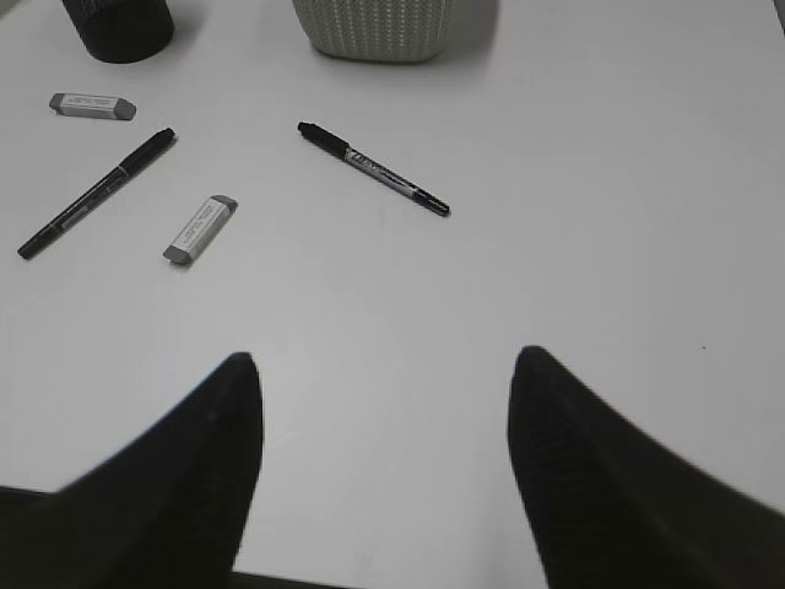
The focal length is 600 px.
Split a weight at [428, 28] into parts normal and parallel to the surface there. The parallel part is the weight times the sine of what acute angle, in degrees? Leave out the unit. 82
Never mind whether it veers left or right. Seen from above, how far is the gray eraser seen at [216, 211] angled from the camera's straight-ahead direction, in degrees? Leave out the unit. 28
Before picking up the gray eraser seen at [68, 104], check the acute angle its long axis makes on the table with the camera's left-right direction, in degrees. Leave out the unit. 7
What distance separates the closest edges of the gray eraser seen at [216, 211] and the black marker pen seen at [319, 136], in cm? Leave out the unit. 7.5
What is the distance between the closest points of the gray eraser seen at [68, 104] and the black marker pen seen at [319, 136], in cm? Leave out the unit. 13.3
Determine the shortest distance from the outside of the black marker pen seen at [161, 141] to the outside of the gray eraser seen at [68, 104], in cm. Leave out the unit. 3.9
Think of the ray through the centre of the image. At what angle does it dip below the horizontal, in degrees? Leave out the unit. 60
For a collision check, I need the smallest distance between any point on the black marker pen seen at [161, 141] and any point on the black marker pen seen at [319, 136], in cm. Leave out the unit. 9.3
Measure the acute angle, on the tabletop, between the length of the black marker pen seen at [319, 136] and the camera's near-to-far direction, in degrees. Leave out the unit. 50
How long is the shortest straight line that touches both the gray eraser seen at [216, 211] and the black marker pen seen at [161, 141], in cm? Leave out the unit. 6.5
